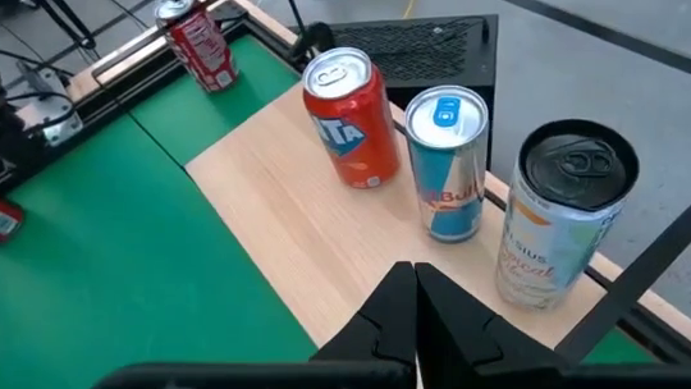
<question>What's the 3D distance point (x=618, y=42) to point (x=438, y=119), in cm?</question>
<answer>172.6 centimeters</answer>
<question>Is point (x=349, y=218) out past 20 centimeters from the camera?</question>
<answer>yes</answer>
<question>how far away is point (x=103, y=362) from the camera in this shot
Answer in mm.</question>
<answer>425 millimeters</answer>
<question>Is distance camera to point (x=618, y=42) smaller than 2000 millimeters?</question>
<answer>yes</answer>
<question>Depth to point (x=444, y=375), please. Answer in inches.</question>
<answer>2.8 inches</answer>
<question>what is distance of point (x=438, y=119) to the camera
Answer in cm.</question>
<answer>25.9 centimeters</answer>
